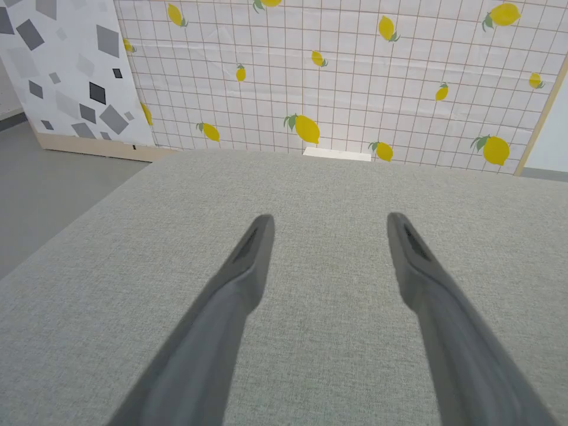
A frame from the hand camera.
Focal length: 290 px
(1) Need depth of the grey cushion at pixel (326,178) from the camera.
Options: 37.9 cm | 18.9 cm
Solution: 37.9 cm
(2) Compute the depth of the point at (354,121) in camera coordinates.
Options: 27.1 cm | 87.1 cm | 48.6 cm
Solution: 87.1 cm
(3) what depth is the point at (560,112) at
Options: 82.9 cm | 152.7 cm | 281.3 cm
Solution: 82.9 cm
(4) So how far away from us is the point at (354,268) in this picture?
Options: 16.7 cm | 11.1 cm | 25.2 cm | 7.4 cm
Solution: 25.2 cm
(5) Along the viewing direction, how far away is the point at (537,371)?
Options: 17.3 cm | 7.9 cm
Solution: 17.3 cm
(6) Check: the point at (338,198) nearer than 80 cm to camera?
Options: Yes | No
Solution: Yes
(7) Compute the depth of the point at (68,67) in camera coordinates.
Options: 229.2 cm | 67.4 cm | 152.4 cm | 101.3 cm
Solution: 101.3 cm
